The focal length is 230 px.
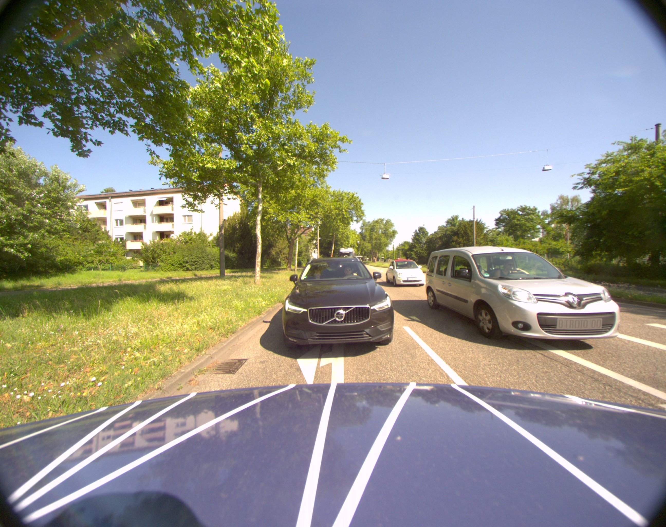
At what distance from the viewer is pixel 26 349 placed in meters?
4.02

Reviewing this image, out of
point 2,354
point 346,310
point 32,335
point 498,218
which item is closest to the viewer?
point 346,310

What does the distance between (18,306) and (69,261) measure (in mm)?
18142

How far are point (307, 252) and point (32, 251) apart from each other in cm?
5617

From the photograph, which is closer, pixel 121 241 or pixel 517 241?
pixel 121 241

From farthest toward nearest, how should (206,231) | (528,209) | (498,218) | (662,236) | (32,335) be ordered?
1. (498,218)
2. (528,209)
3. (206,231)
4. (662,236)
5. (32,335)

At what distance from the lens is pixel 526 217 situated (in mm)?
47668

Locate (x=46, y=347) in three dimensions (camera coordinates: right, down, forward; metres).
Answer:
(-5.18, 1.46, 4.21)

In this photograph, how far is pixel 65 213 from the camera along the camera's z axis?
1557 centimetres

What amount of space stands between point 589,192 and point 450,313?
73.8ft

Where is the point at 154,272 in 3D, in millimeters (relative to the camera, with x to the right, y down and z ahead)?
(-18436, 682, 24013)

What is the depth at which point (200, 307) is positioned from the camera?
7114 millimetres

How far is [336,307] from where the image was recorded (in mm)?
3504

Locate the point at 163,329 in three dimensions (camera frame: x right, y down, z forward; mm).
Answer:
(-3784, 1403, 5169)

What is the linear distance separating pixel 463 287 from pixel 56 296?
15.1 meters

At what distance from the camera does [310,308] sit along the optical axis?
3538 mm

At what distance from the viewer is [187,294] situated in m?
10.4

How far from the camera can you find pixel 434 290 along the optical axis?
6696 millimetres

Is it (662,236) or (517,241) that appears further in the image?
(517,241)

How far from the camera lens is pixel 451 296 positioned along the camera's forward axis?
5521 mm

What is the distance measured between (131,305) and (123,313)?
4.70 feet

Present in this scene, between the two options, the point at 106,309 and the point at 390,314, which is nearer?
the point at 390,314

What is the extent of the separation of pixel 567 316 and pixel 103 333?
335 inches
